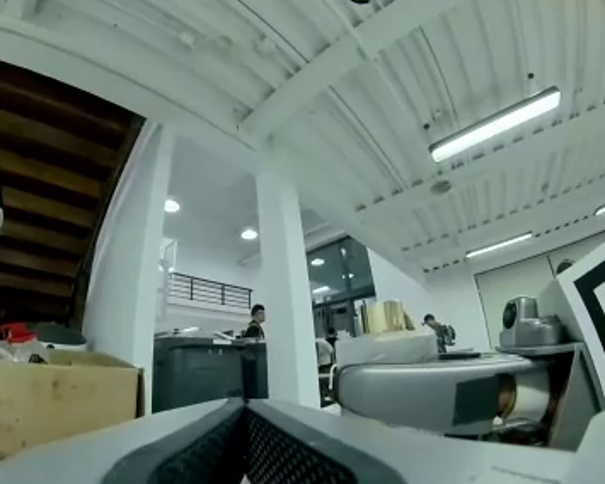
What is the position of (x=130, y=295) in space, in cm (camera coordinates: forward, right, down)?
(104.1, -82.6, 24.9)

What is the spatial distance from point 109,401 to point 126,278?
74.6 cm

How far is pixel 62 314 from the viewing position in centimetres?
177.6

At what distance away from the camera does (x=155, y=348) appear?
1153mm

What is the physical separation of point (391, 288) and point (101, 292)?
5393mm

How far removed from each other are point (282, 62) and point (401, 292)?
519.5cm

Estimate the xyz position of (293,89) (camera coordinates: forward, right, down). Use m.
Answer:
(1.639, -0.021, -1.017)

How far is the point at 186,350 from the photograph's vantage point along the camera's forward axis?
1.177m

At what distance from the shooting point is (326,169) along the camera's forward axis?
101.67 inches

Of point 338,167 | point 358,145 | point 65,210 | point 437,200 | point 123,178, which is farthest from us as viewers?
point 437,200

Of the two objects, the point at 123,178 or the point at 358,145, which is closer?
the point at 123,178

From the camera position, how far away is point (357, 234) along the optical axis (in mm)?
3347

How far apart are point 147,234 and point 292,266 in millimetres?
903

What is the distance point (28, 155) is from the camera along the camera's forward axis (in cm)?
115.6

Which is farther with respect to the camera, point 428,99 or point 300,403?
point 428,99

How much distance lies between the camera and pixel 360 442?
0.062m

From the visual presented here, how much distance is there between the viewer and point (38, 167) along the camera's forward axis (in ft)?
3.976

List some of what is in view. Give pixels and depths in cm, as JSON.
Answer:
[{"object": "cardboard box", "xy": [57, 399], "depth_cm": 44.5}]
